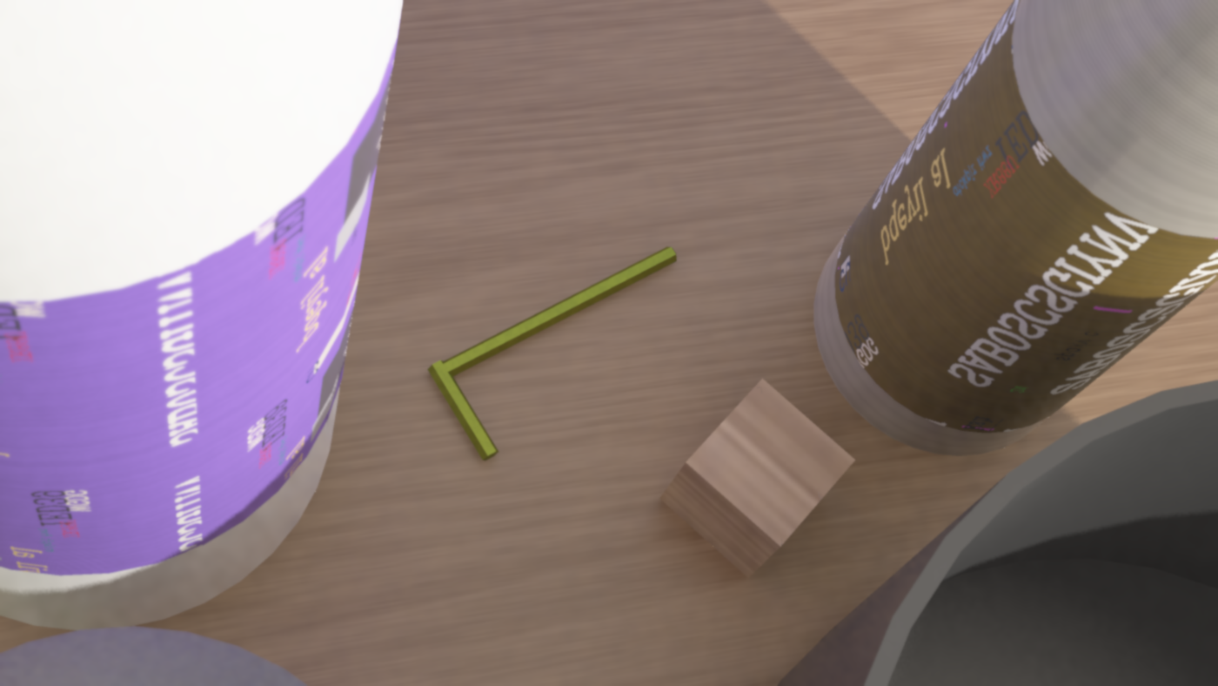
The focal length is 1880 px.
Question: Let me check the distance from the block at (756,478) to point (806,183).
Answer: 3.2 inches

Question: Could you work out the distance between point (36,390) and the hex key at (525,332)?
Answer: 6.2 inches

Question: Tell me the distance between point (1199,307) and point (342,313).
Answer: 8.4 inches

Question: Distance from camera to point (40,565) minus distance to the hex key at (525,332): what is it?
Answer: -3.0 inches

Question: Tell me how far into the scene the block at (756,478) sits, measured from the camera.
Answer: 13.7 inches

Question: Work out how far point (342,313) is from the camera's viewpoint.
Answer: 10.8 inches

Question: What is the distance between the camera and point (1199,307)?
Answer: 16.1 inches

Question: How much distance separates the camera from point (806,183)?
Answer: 15.8 inches

